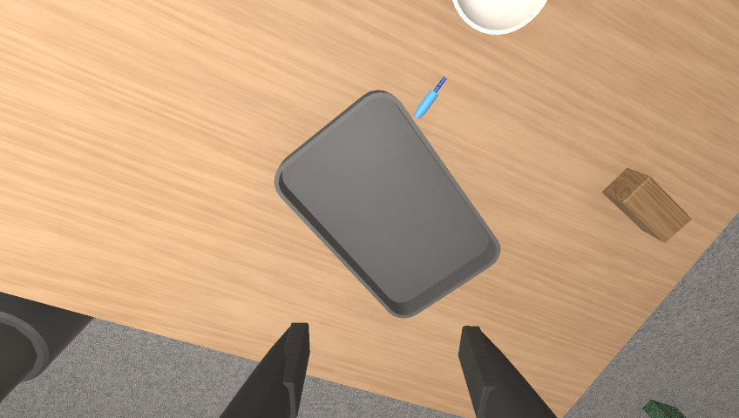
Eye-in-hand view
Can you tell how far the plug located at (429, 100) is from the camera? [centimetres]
30.1 cm.
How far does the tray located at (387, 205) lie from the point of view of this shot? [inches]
13.3 in.
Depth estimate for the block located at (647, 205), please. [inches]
12.9 in.
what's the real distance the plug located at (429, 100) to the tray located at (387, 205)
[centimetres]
9.9 cm.
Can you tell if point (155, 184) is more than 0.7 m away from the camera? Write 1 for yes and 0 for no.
0
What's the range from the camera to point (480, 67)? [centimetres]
30.2 cm.
